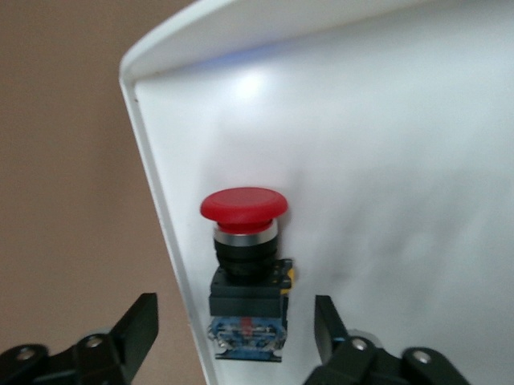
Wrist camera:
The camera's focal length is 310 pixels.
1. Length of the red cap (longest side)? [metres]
0.053 m
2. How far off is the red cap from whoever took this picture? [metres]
0.180 m
